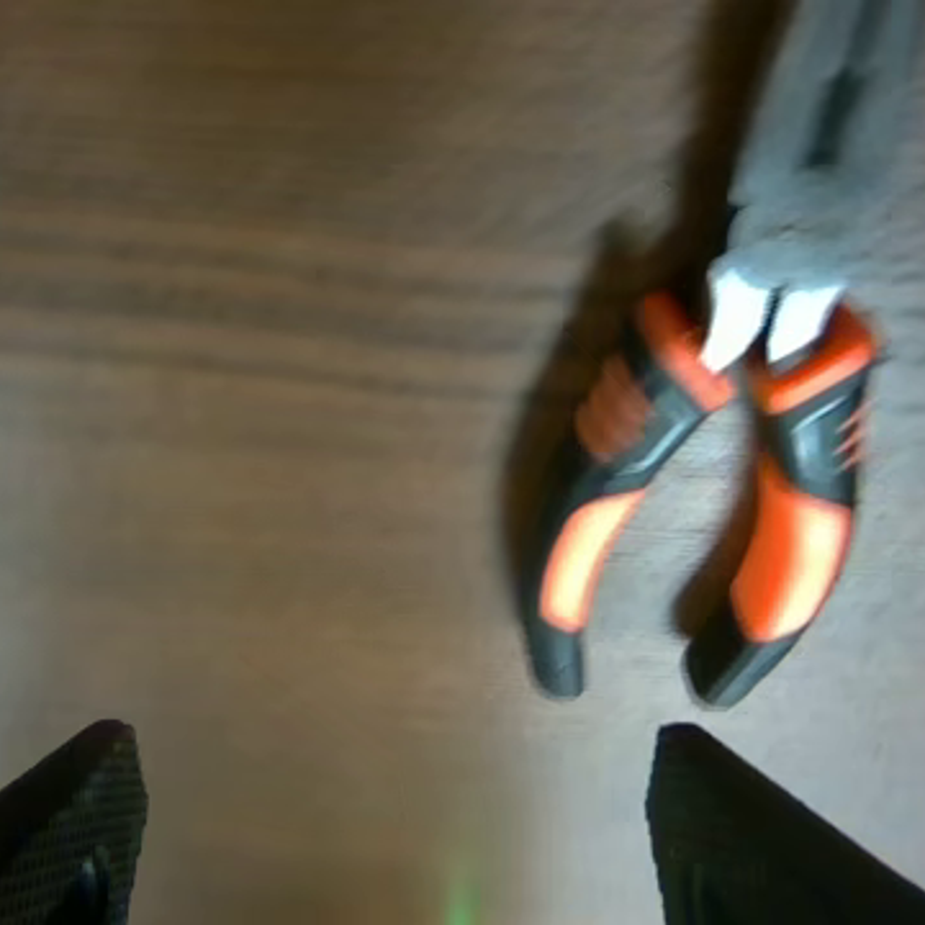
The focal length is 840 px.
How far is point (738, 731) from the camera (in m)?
0.207
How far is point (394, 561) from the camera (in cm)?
17.5
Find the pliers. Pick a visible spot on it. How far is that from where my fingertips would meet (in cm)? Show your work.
Where the fingertips would meet: pixel (389, 766), depth ~ 9.5 cm
Pliers: pixel (784, 330), depth ~ 11.8 cm
Ahead = object depth - fingertip depth = 11.8 - 9.5 = 2.3 cm
Right of the fingertips ~ 5.6 cm
Down from the fingertips ~ -5.3 cm
Total distance = sqrt(ahead**2 + right**2 + down**2) = sqrt(2.3**2 + 5.6**2 + (-5.3)**2) = 8.0 cm
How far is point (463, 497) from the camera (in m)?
0.163
